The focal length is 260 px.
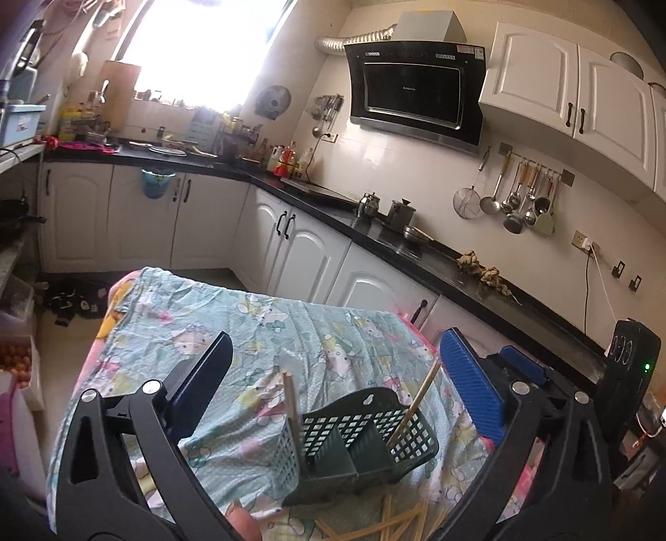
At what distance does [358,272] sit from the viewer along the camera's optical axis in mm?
956

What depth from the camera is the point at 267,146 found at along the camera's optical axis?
182.3cm

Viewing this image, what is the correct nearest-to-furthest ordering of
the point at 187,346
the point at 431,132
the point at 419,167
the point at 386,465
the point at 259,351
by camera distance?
the point at 386,465, the point at 187,346, the point at 259,351, the point at 431,132, the point at 419,167

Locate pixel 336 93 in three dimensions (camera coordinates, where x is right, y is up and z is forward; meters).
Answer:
(0.035, 1.360, 1.713)

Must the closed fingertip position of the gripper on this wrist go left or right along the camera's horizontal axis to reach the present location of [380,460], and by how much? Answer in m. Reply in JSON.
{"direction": "right", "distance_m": 0.054}

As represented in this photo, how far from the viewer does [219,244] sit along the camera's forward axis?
4.856 ft

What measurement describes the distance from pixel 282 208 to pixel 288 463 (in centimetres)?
117.2

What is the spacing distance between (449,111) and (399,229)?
68.8 cm

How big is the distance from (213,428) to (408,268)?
2.317 feet

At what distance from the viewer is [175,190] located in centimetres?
110.9

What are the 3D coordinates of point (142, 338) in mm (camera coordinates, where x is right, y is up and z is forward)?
(-324, -125, 338)

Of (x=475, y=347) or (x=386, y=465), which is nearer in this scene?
(x=386, y=465)

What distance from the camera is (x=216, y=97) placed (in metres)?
1.442

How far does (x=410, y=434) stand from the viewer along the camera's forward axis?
0.898ft

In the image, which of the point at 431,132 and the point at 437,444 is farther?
the point at 431,132

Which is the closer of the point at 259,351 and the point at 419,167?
the point at 259,351

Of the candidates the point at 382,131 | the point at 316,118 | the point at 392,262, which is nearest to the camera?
the point at 392,262

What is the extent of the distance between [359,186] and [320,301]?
0.868 metres

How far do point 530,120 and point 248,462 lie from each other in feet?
4.300

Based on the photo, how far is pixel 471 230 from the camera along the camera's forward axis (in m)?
1.157

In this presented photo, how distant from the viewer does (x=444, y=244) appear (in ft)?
4.117

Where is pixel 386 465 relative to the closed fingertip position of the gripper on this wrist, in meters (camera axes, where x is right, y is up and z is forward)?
(0.060, -0.184, 0.083)

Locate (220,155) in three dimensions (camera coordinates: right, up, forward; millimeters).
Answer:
(-794, 777, 1585)

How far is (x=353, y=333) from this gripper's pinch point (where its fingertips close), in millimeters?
498

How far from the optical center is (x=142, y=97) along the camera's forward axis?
106.1 centimetres

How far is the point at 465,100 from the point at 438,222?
66.8cm

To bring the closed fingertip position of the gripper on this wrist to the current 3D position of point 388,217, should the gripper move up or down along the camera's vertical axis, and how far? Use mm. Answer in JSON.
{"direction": "up", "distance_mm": 279}
